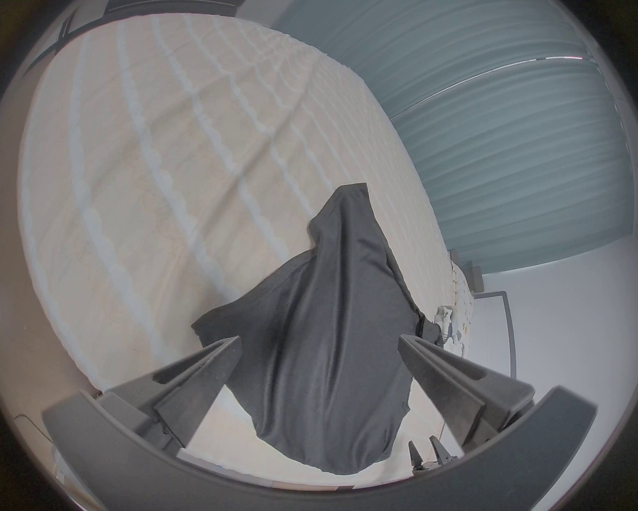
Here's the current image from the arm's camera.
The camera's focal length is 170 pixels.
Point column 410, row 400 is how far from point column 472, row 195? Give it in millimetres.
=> Close to 1527 millimetres.
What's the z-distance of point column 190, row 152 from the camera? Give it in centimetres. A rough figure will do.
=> Approximately 14 centimetres.
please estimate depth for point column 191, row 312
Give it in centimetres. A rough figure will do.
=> Its depth is about 12 centimetres.
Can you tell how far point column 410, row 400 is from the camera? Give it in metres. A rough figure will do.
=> It's about 0.37 metres away.
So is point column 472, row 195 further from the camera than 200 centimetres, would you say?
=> no
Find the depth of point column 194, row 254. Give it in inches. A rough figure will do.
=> I'd estimate 5 inches.
